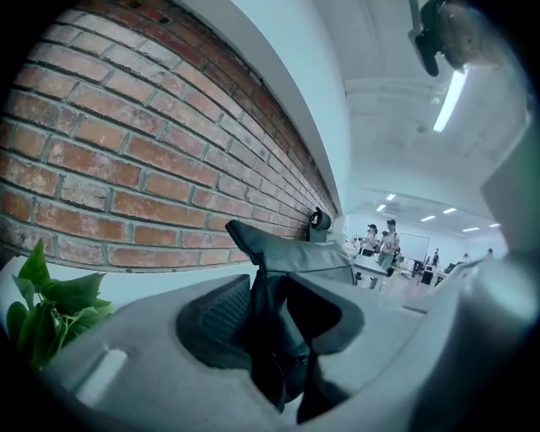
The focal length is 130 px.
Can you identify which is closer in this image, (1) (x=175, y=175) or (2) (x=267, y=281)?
(2) (x=267, y=281)

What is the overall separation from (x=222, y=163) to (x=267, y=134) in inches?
9.46

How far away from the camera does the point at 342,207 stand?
73.11 inches

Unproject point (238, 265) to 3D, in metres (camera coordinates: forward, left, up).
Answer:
(0.477, 0.122, -0.206)

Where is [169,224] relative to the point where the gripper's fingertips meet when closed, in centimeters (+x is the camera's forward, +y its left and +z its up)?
(14.9, 24.8, 2.6)

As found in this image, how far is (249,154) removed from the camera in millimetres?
416

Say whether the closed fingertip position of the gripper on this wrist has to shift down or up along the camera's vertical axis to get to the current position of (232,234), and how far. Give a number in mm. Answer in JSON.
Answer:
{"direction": "up", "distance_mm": 34}

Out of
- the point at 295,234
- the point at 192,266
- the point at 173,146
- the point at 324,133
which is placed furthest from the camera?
the point at 295,234

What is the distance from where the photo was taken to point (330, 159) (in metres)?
0.747

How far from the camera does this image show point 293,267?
11.7 centimetres

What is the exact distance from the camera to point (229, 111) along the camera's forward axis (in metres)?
0.313

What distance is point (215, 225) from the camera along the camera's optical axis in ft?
1.211

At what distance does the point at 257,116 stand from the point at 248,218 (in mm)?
385

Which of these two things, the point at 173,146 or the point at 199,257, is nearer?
the point at 173,146

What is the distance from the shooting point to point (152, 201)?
22.0cm

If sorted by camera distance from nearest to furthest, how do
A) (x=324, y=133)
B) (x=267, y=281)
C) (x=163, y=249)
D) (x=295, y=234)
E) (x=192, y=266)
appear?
(x=267, y=281), (x=163, y=249), (x=192, y=266), (x=324, y=133), (x=295, y=234)

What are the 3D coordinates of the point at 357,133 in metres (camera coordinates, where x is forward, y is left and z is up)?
(1.369, -1.208, 1.099)

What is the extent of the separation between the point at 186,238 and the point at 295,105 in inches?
23.81

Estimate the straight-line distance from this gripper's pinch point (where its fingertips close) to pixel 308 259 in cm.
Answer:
5.0

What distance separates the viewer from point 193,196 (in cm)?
29.8

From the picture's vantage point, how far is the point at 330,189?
1237 mm

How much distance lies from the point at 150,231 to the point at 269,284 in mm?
298

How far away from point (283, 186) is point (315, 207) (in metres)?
0.609

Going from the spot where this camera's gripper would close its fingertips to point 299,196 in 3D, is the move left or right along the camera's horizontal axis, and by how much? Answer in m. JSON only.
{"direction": "right", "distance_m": 0.193}

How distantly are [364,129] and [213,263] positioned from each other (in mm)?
2120

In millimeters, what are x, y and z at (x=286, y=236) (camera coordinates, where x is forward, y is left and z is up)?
(769, -106, -142)
